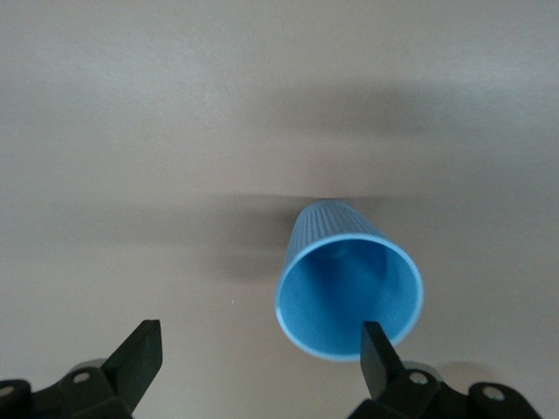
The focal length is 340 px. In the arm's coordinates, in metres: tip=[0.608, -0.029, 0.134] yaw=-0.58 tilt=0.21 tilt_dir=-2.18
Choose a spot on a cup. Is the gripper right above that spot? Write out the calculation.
Cup: pixel (348, 284)
Where the gripper would land: (270, 240)
Gap right in the picture ≈ 0.060 m
Gap up in the picture ≈ -0.020 m
Picture right, in the arm's axes = (cos(yaw), sin(yaw)) = (cos(-0.58), sin(-0.58)) = (0.836, -0.548)
Picture up, in the arm's axes = (-sin(yaw), cos(yaw)) = (0.548, 0.836)
Move = gap right × picture right + gap up × picture up = 0.060 × (0.836, -0.548) + (-0.020) × (0.548, 0.836) = (0.039, -0.050) m
Target = tip + move = (0.608, -0.029) + (0.039, -0.050) = (0.647, -0.079) m
Distance to move = √(0.039² + (-0.050)²) = 0.063 m
Lined up (within 0.02 m)? 0.063 ≥ 0.02, so no
